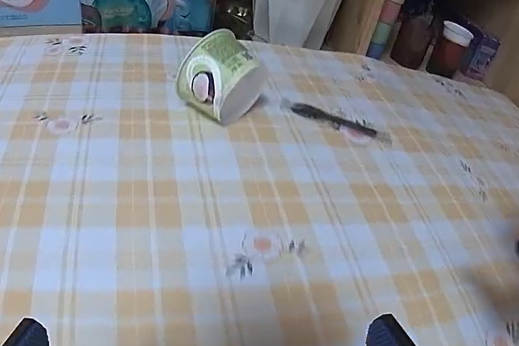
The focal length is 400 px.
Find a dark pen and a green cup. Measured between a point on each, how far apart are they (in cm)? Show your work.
Dark pen: pixel (304, 110), depth ≈ 43.2 cm
Green cup: pixel (220, 75), depth ≈ 34.8 cm
Offset in the image plane ≈ 9.7 cm
Depth offset = 43.2 − 34.8 = 8.4 cm
Distance = √(offset in the image plane² + depth offset²) = √(9.7² + 8.4²) = 12.8 cm
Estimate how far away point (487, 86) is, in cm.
72.6
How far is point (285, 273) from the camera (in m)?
0.28
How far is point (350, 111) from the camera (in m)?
0.46
